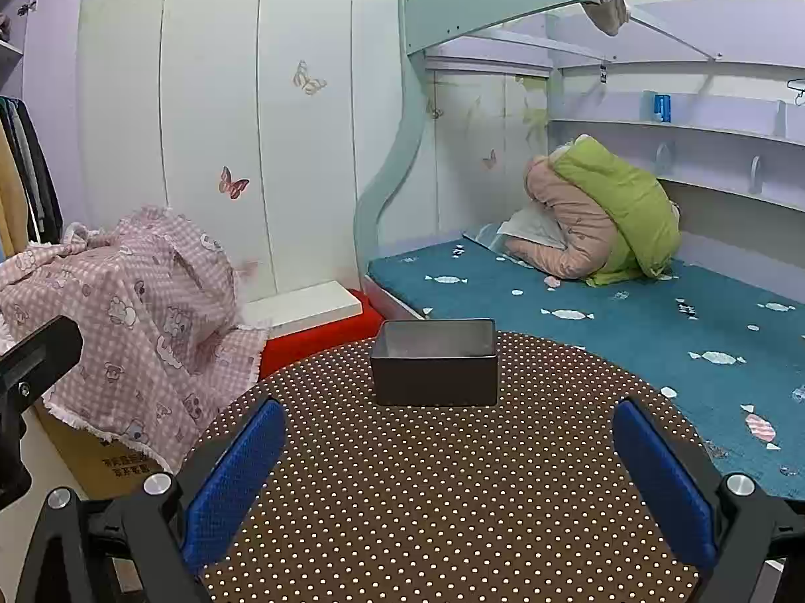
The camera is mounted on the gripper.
(1) Give me the width of the dark open box, please.
Solution: 5.6 in.
(2) Give the 3D distance separating the dark open box at (434, 364) and the bed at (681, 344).
Solution: 36.7 in.
